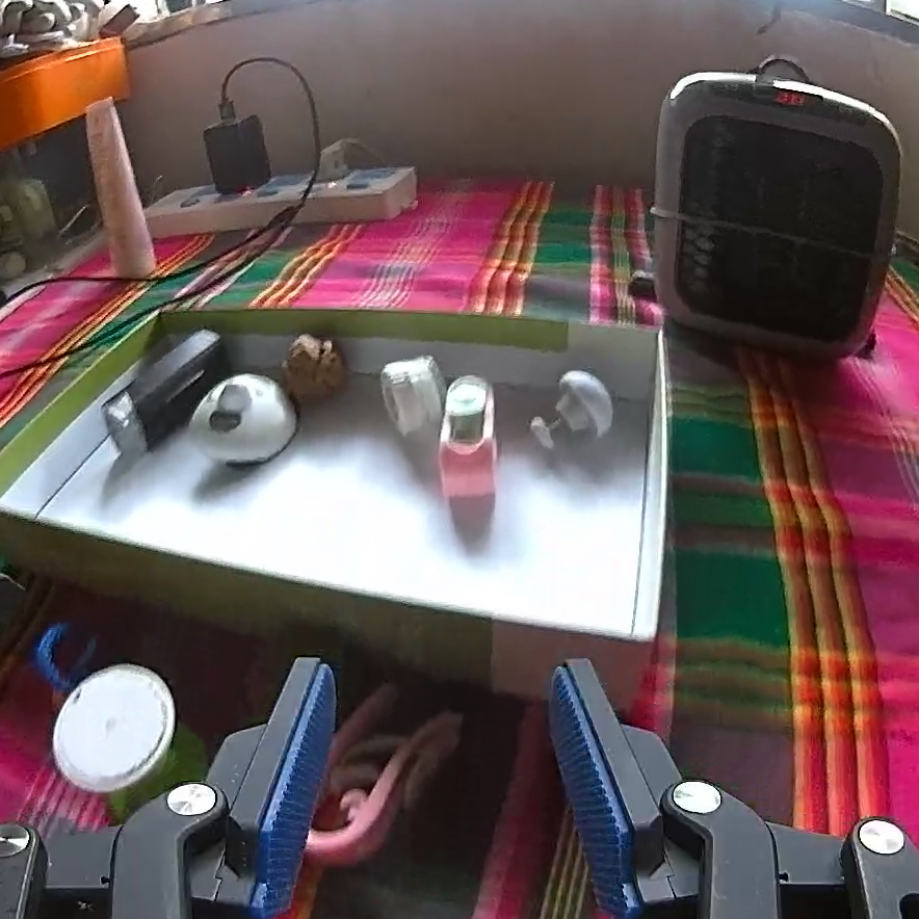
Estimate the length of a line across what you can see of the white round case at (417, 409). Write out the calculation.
Real size: about 3.5 cm
Edges: (408, 359), (424, 445)
Size in the image = sqrt((424 - 408)^2 + (445 - 359)^2) = 87 px
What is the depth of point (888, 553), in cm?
18.6
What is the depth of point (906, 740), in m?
0.138
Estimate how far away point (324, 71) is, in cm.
51.9
